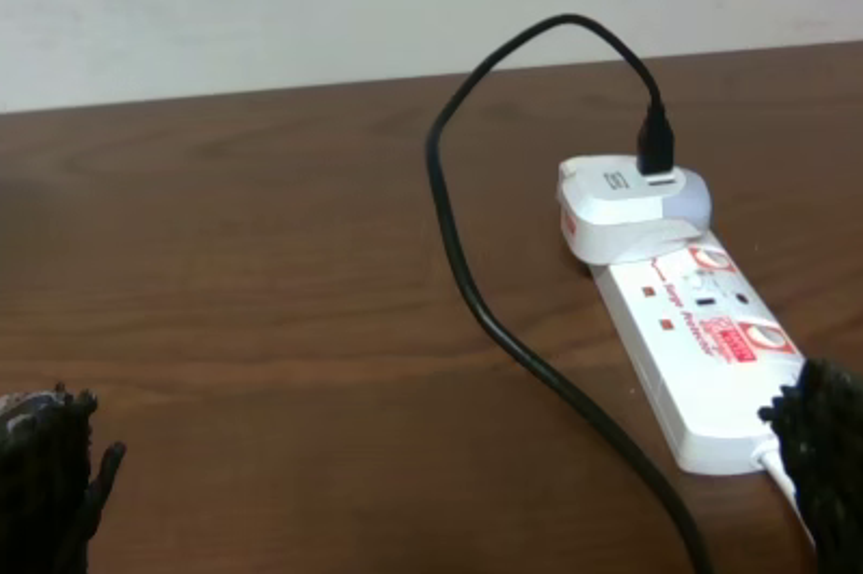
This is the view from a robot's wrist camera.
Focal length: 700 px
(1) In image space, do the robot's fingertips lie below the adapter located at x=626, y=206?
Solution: yes
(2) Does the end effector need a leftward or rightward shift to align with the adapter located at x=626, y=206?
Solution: right
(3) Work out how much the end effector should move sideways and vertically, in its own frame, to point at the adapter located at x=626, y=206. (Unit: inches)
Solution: right by 4.0 in, down by 3.1 in
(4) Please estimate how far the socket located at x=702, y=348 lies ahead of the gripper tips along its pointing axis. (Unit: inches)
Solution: approximately 6.3 in
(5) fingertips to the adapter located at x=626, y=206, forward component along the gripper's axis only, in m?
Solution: approximately 0.237 m
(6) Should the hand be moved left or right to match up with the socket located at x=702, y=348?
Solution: right
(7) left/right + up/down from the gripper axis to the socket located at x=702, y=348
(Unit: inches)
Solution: right by 4.6 in, down by 4.2 in
